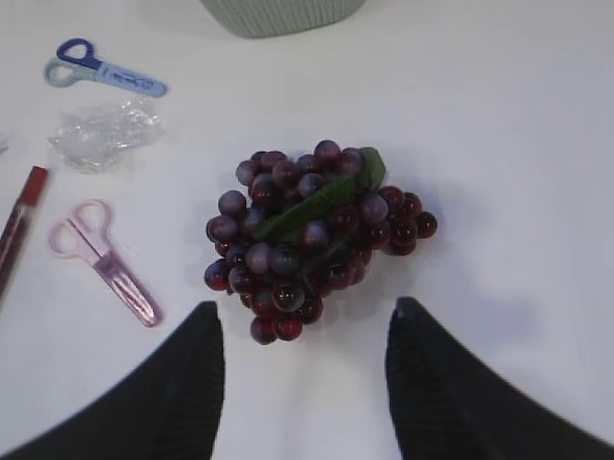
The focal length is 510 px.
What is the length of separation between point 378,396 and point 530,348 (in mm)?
98

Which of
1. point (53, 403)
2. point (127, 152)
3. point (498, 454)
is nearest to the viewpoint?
point (498, 454)

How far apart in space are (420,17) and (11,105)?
36.7 centimetres

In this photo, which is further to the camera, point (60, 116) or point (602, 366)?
point (60, 116)

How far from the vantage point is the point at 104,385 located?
0.360m

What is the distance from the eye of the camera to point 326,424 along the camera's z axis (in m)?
0.327

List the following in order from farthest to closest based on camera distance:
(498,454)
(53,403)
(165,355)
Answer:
(53,403)
(165,355)
(498,454)

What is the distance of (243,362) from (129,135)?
0.213 metres

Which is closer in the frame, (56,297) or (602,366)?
(602,366)

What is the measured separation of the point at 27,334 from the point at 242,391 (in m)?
0.171

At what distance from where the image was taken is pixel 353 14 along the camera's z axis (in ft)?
1.389

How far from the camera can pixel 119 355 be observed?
1.197 ft

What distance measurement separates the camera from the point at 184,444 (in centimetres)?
8.8

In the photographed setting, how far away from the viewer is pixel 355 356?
33.5 centimetres

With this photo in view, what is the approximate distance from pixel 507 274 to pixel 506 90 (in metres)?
0.139

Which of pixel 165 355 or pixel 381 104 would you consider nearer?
pixel 165 355

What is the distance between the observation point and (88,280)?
0.388 meters

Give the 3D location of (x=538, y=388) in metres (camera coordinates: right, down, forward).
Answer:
(0.138, 0.095, 0.311)

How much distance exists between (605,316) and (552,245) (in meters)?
0.051

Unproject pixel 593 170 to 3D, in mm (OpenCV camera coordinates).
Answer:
(193, -40, 345)

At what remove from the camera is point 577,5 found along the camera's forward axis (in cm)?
38.8

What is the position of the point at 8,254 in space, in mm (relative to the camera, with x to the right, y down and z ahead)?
(-230, 19, 399)

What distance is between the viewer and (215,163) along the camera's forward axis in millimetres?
400
